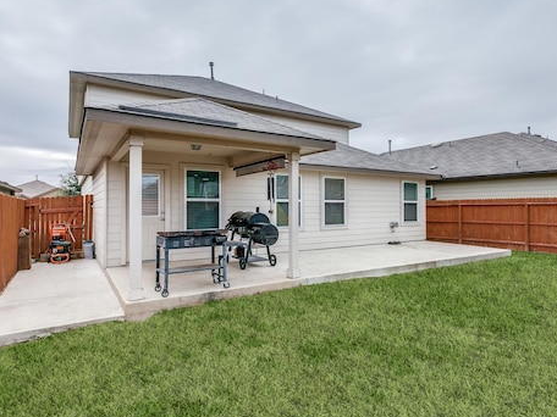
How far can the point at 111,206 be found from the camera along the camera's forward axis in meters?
7.08

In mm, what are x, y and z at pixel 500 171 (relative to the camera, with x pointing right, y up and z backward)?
(8720, 1468, -12456)

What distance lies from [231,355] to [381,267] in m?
4.02

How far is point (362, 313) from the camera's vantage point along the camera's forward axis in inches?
170

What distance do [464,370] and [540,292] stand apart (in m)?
3.32

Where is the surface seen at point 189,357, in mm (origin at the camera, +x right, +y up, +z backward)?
(-805, -1391, -3320)

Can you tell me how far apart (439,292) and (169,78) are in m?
10.6

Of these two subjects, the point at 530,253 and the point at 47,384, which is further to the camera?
the point at 530,253

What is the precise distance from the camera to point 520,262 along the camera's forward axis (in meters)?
7.37

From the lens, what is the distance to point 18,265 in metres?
7.61

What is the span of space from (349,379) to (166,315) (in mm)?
2606

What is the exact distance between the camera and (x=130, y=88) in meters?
9.58

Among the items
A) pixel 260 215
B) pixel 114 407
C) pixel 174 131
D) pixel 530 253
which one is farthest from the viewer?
pixel 530 253

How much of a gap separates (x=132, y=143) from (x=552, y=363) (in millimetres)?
5111

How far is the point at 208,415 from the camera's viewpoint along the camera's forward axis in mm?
2411

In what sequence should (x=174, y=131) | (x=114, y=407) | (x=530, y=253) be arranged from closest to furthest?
(x=114, y=407) → (x=174, y=131) → (x=530, y=253)

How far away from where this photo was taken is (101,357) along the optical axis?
3360mm

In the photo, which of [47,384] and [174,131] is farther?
[174,131]

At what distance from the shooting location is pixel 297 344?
3.49 meters

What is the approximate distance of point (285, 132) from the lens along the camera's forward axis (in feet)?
17.7

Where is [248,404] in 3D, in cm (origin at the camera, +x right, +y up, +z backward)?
(-20, -139, -251)

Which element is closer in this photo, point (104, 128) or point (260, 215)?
point (104, 128)

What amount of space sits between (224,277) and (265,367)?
2296 millimetres
